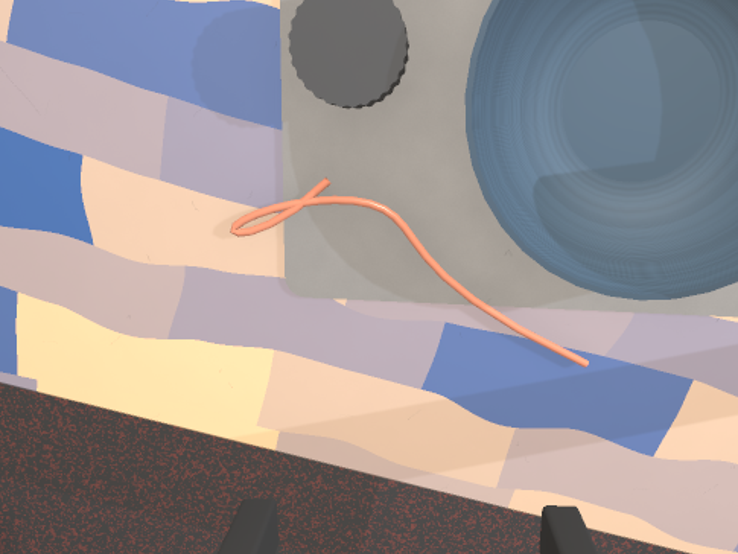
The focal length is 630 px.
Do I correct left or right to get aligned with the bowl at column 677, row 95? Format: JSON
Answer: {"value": "right"}
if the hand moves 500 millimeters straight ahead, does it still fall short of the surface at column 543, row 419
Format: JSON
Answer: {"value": false}
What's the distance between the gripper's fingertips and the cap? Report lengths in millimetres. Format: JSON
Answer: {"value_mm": 243}
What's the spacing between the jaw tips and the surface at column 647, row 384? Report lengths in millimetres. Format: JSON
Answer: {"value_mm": 280}
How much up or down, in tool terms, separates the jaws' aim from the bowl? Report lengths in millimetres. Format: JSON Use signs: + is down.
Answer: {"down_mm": -108}
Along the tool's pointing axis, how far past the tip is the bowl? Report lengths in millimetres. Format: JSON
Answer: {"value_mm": 225}
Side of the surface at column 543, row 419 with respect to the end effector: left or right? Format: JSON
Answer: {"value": "right"}
